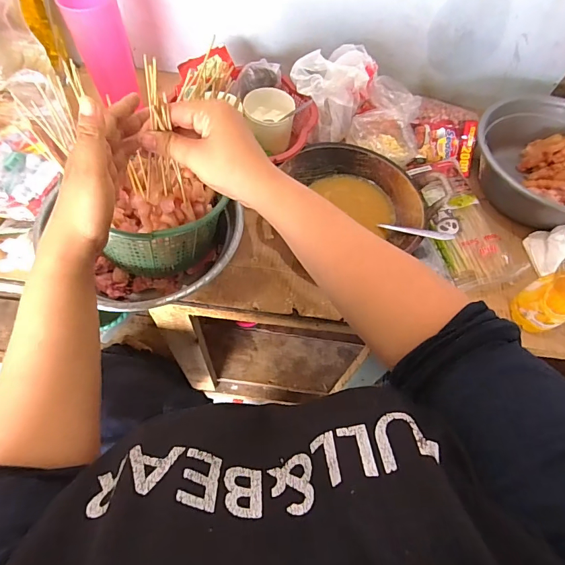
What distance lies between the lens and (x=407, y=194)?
1.905 ft

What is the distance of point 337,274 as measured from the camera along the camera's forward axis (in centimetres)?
32.6

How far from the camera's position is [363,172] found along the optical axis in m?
0.62

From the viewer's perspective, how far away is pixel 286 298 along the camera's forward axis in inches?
21.10

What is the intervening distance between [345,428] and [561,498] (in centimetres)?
10.3

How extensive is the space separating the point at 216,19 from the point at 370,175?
379 millimetres

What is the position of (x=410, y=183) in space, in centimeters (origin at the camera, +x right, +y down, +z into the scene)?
(18.6, -14.4, 57.9)

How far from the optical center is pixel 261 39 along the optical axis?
2.267 ft

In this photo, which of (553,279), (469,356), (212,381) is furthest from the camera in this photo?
(212,381)

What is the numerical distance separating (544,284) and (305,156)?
0.36 m

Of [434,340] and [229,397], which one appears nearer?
[434,340]

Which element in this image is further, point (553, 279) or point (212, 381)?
point (212, 381)

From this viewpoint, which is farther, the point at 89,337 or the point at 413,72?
the point at 413,72

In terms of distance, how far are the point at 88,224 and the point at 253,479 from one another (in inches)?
8.76

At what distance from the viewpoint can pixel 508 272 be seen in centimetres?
56.0

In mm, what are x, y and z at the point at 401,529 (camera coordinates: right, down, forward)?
(52, 109, 175)

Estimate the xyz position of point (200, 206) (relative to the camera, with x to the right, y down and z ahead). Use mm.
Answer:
(-93, -86, 451)

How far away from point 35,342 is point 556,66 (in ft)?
2.79

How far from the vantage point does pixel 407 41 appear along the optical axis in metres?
0.66

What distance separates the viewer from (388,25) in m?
0.65

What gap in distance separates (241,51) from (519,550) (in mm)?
766

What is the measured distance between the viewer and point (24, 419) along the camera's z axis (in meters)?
0.29

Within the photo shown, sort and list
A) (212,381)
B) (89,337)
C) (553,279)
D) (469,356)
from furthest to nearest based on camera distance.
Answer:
(212,381)
(553,279)
(89,337)
(469,356)
